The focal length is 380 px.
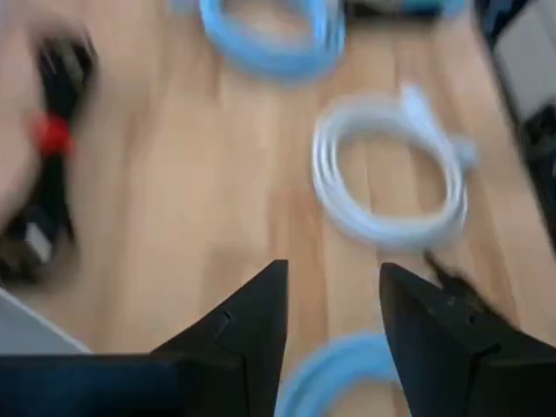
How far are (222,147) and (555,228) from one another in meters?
0.31

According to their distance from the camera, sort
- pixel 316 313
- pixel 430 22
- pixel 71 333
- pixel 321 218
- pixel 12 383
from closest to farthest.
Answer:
pixel 12 383 → pixel 71 333 → pixel 316 313 → pixel 321 218 → pixel 430 22

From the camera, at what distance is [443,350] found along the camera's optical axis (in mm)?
66

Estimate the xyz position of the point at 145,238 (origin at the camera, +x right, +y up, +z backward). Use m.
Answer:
(-0.083, -0.019, -0.242)

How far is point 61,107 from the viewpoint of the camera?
0.25 m

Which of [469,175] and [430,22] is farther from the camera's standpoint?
[430,22]

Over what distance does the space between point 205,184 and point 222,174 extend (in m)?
0.01

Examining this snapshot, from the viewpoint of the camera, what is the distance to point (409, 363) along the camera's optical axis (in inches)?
3.26

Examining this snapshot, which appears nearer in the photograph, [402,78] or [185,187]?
[185,187]

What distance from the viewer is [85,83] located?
0.27m

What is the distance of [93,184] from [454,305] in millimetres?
234

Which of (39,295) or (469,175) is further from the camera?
(469,175)

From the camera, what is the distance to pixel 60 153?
0.24 meters

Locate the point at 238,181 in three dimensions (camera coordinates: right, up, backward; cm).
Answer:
(-2.8, 2.0, -27.4)

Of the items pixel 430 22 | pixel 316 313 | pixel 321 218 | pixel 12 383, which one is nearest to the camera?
pixel 12 383

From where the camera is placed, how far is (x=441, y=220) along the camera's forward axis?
28.2cm

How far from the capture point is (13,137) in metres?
0.25

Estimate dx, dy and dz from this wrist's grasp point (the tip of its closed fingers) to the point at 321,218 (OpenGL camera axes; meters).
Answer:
(0.016, 0.013, -0.170)

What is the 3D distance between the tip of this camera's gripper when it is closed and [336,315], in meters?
0.15

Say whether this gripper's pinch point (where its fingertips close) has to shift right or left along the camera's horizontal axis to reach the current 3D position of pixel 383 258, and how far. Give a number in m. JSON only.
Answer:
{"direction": "right", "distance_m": 0.063}

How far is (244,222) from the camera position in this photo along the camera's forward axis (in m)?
0.26

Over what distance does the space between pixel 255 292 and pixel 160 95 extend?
0.24 m

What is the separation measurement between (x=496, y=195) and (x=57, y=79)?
0.36 meters

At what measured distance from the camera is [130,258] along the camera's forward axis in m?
0.23

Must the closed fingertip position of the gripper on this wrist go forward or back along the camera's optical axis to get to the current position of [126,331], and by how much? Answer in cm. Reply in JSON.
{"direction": "forward", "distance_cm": 10.9}

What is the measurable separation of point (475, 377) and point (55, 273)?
0.751 ft

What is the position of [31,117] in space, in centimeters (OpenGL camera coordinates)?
(-16.1, 6.0, -25.5)
